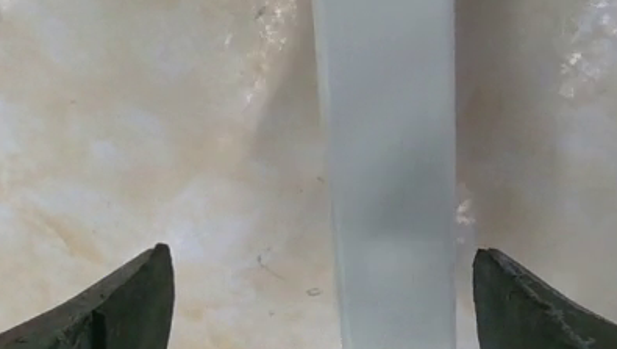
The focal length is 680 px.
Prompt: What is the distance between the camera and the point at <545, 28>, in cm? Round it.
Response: 16 cm.

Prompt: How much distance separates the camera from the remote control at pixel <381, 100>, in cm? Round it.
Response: 14 cm.

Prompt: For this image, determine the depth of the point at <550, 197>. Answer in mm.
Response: 172 mm.

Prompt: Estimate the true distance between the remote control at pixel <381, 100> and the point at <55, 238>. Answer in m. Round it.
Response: 0.12 m.

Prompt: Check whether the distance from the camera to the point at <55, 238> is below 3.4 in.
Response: No.

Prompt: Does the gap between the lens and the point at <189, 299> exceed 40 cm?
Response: No.

